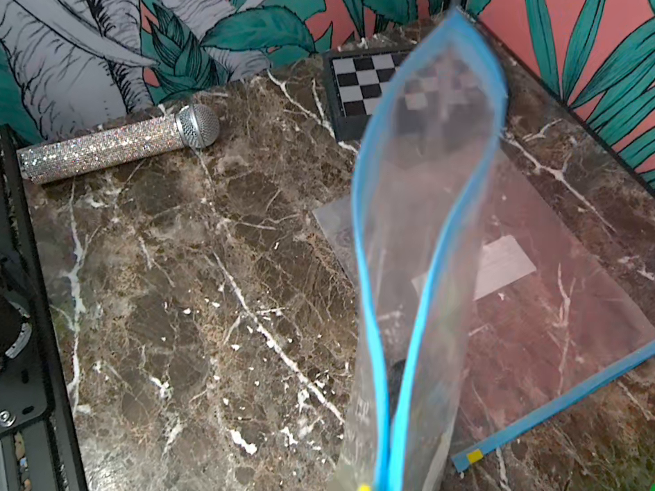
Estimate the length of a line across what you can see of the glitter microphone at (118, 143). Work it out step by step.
Physical span ≈ 23.6 cm
Opposite edges: (20, 165), (218, 122)
Span in pixels = √((218 - 20)² + (165 - 122)²) = 203 px
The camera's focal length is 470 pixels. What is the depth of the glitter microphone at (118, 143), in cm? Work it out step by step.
Distance = focal length × physical span / span in pixels = 470 × 23.6 / 203 = 54.6 cm
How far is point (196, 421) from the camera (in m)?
0.449
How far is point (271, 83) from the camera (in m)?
0.681
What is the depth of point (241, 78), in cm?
74.4
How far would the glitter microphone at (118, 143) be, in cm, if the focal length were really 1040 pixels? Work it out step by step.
Distance = focal length × physical span / span in pixels = 1040 × 23.6 / 203 = 120.9 cm
